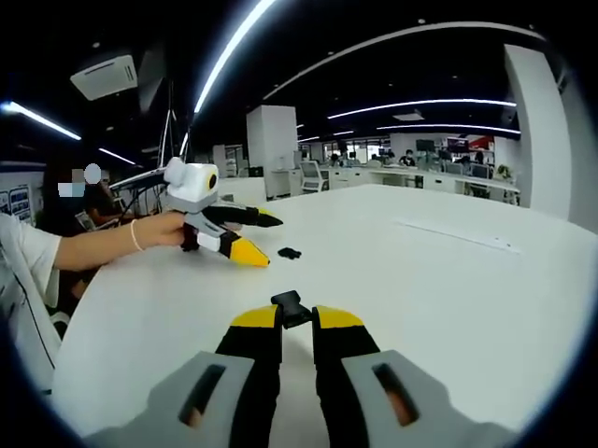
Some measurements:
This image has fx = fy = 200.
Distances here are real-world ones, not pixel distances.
Q: How far is the point at (232,312) to the point at (199,113)? Use a full sentence.
A: As the crow flies, the point at (232,312) to the point at (199,113) is 5.68 metres.
Q: If I'm looking through this camera, how far away is the point at (199,113)? Use a full sentence.
A: Relative to the camera, the point at (199,113) sits at a depth of 4.22 metres.
Q: The point at (232,312): less than 0.29 metres from camera? Reply YES or NO.
A: YES
